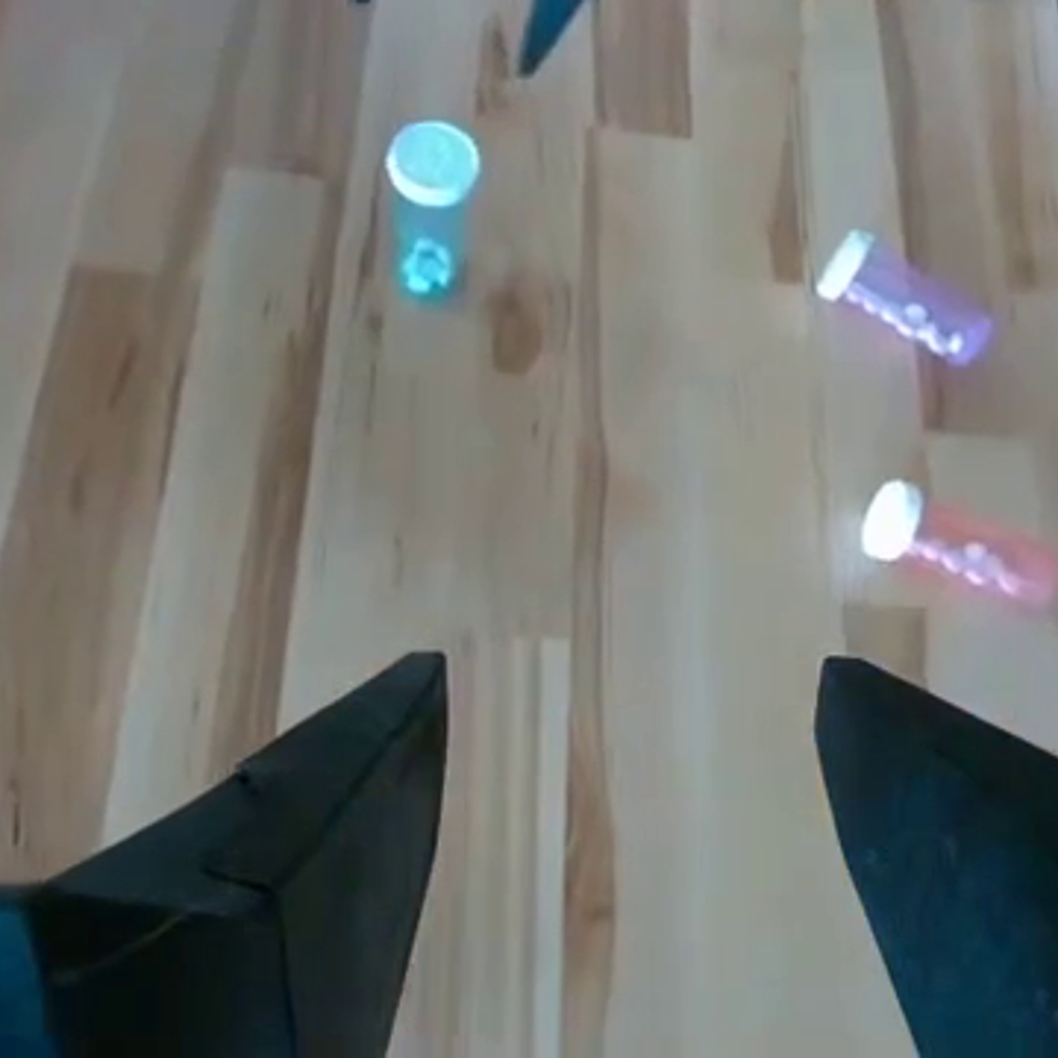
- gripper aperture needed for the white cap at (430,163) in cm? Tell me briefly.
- Roughly 2.8 centimeters.
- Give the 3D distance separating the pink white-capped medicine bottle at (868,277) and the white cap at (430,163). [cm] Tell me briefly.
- Somewhere around 17.4 centimeters.
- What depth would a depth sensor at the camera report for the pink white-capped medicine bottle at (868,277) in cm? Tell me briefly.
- Around 36.0 centimeters.
